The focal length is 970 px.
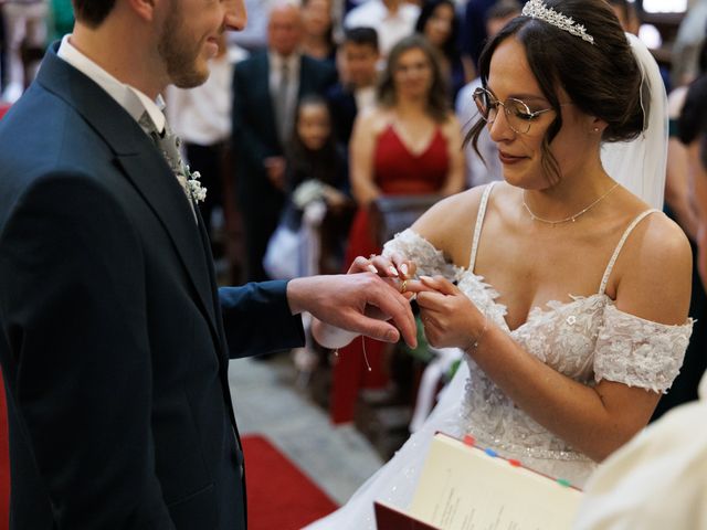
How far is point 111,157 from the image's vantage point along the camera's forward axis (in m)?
1.53

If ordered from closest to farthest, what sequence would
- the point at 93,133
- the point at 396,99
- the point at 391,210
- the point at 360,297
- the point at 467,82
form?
the point at 93,133 → the point at 360,297 → the point at 391,210 → the point at 396,99 → the point at 467,82

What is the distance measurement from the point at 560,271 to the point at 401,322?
0.44m

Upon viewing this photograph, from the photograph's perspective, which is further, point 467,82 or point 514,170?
point 467,82

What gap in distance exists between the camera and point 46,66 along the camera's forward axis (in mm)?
1613

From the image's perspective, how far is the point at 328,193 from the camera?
546 cm

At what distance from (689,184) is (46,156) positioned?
91cm

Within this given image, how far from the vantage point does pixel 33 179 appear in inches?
54.7

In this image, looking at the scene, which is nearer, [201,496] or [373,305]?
[201,496]

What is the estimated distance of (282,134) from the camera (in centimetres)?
633

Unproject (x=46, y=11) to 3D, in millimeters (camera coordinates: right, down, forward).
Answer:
(-2936, -2428, 9297)

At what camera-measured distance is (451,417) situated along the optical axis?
2.46 meters

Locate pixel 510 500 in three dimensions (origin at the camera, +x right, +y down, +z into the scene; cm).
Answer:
(29, 43, 178)

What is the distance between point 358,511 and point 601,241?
2.79 ft

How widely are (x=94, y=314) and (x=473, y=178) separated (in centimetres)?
427

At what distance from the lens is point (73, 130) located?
151 centimetres

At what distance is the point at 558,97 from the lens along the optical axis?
6.86ft

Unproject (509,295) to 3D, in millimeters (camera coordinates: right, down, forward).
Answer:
(369, 72, 2295)

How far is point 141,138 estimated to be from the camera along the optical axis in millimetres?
1608

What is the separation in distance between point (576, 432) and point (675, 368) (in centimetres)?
25

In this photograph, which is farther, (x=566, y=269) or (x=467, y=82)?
(x=467, y=82)

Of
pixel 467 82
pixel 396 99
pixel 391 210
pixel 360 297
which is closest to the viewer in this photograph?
pixel 360 297

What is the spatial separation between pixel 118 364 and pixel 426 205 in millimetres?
3061
